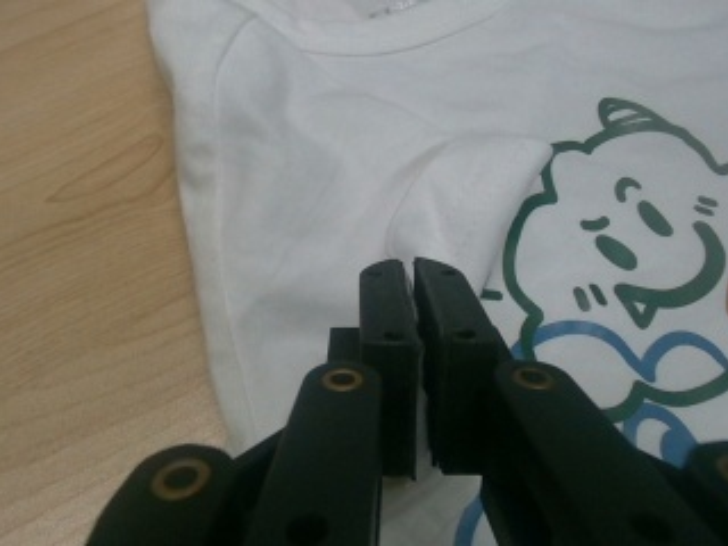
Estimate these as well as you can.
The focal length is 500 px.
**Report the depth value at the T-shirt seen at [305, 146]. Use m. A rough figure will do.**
Looks like 0.14 meters.

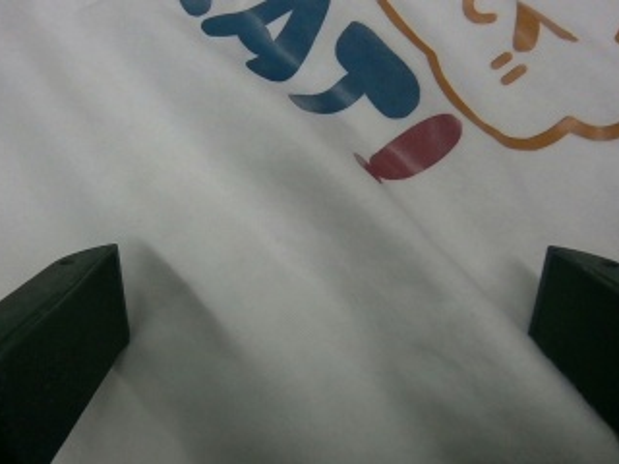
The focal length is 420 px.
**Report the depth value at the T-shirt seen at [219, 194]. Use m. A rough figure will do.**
Looks like 0.11 meters.

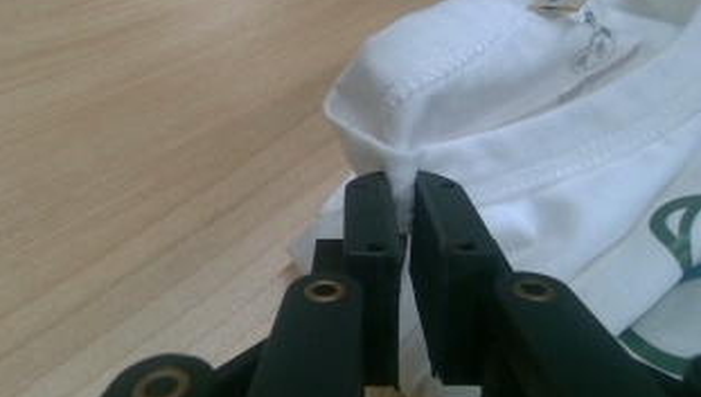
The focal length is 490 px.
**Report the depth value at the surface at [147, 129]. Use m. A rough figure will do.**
Looks like 0.17 meters.

